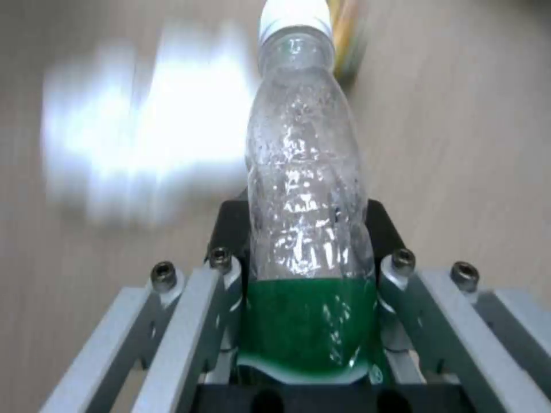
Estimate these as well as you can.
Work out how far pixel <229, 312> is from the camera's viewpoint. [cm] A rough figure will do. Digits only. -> 8
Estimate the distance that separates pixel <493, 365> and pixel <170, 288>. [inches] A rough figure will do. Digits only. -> 3
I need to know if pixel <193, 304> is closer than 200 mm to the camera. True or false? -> True.
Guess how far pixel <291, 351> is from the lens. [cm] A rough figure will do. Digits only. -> 8
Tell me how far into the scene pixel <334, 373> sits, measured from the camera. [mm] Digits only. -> 81
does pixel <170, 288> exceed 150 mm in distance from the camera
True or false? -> False.
